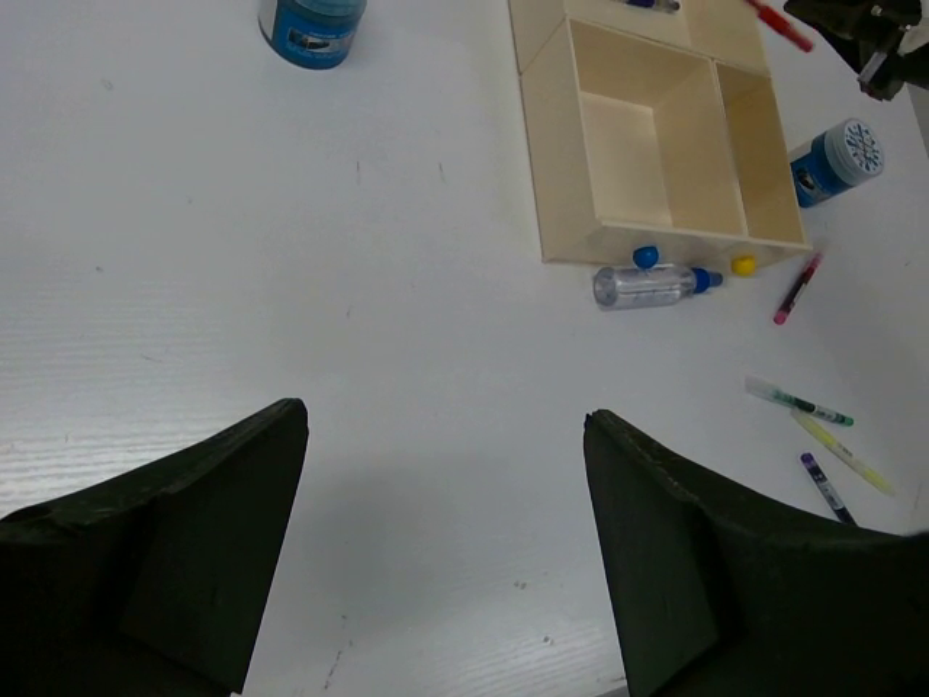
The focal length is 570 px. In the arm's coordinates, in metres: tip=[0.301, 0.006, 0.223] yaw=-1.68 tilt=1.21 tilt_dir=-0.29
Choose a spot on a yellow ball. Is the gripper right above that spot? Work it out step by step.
Yellow ball: pixel (743, 265)
Spot straight below the gripper: (304, 473)
Error right in the picture: about 0.345 m
Error up in the picture: about 0.183 m
Picture right, in the arm's axes = (cos(yaw), sin(yaw)) = (cos(-1.68), sin(-1.68)) = (-0.109, -0.994)
Picture up, in the arm's axes = (-sin(yaw), cos(yaw)) = (0.994, -0.109)
Move = error right * picture right + error up * picture up = 0.345 * (-0.109, -0.994) + 0.183 * (0.994, -0.109) = (0.144, -0.363) m
New position = tip + move = (0.301, 0.006) + (0.144, -0.363) = (0.445, -0.357) m
Distance to move = sqrt(0.144^2 + (-0.363)^2) = 0.391 m
Lined up (within 0.02 m)? 0.391 >= 0.02, so no
